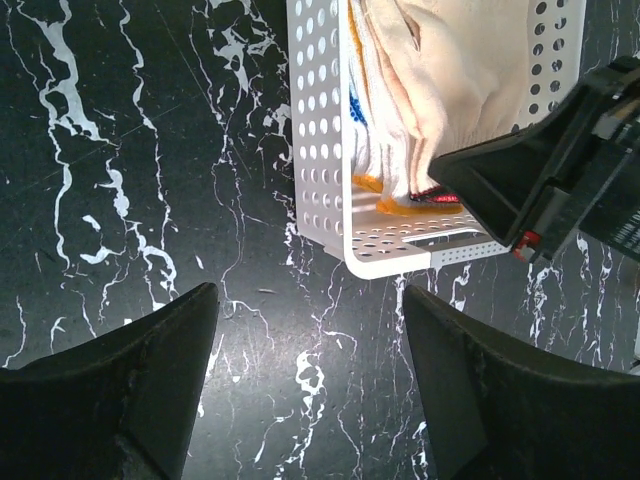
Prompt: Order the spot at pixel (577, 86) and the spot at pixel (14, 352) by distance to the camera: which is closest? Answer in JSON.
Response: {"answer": "spot at pixel (577, 86)"}

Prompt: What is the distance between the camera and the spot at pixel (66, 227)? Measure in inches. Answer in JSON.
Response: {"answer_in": 8.9}

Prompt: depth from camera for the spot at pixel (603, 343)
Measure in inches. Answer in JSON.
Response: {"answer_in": 21.9}

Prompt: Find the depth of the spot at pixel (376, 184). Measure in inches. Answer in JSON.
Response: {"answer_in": 11.6}

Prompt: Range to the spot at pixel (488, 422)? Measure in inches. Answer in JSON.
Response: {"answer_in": 3.0}

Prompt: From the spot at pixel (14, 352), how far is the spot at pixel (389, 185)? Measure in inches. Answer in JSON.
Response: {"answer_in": 10.3}

